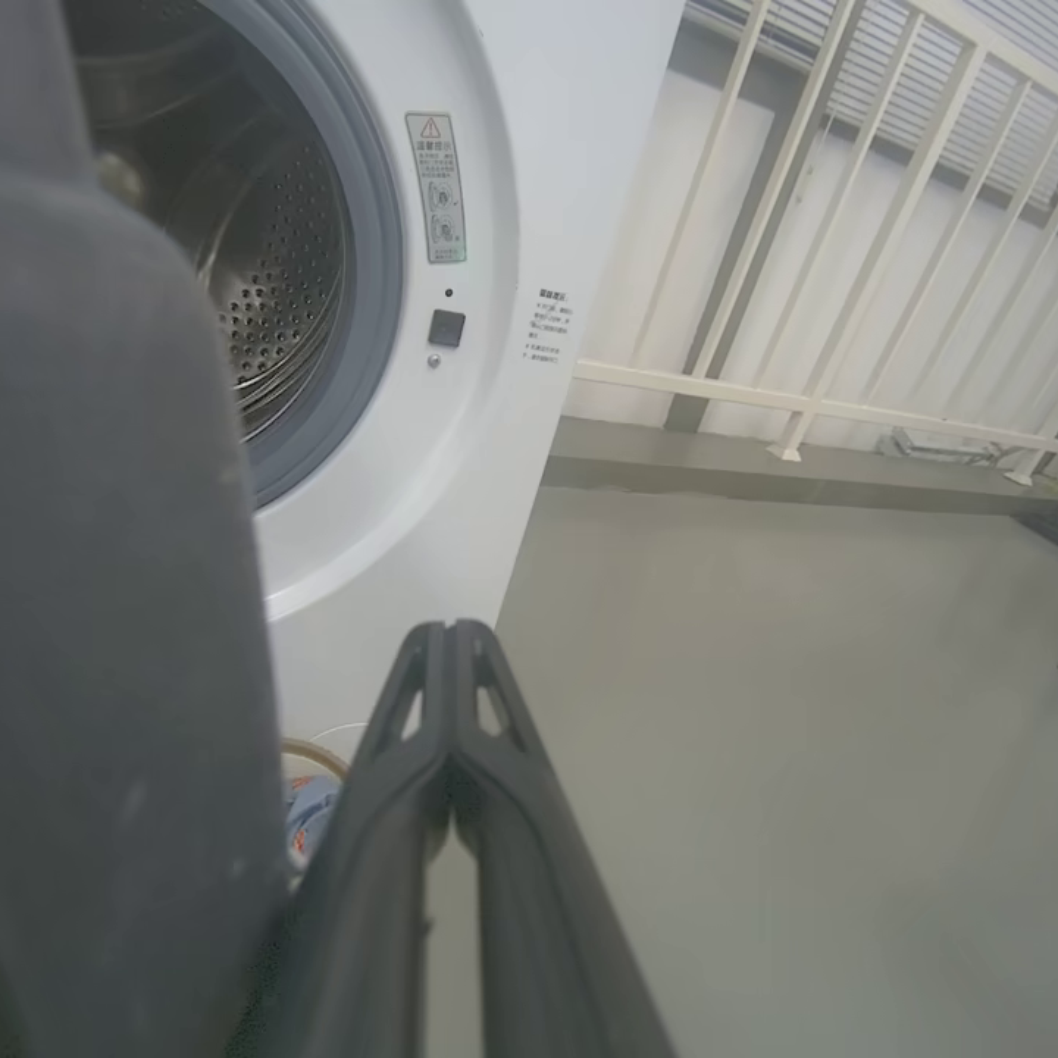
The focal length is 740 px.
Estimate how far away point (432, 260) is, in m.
0.436
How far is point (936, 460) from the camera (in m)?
1.956
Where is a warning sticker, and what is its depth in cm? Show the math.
Position in the image: (432, 137)
Edge pixels: (427, 114), (451, 262)
Size in the image = √((451 − 427)² + (262 − 114)²) = 150 px
Actual size ≈ 8.0 cm
Distance = focal length × actual size ÷ size in the image = 740 × 8.0 ÷ 150 = 39.5 cm
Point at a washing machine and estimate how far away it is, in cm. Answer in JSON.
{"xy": [373, 149], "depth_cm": 39.0}
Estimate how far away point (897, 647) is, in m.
1.194
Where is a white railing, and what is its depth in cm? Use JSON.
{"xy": [994, 350], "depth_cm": 175.4}
